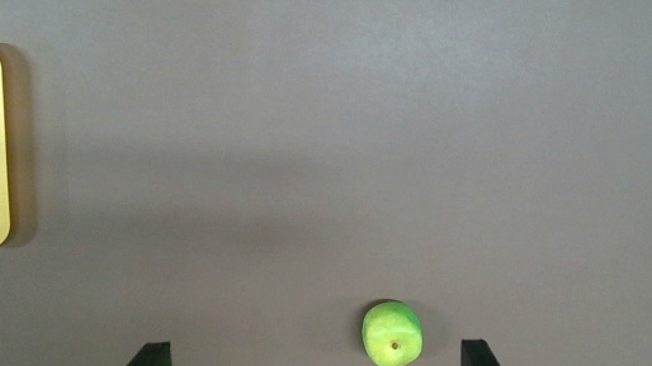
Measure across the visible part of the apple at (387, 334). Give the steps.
Physical size ≈ 7.5 cm
Opposite edges: (362, 334), (421, 334)
Size in the image = 421 - 362 = 59 px
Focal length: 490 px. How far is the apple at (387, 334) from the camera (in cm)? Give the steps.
Depth = focal length · physical size / size in the image = 490 · 7.5 / 59 = 62.3 cm
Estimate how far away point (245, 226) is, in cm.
65.5
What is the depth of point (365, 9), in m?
0.609
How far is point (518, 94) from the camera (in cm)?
63.1
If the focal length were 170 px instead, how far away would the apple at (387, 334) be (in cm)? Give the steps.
Depth = focal length · physical size / size in the image = 170 · 7.5 / 59 = 21.6 cm
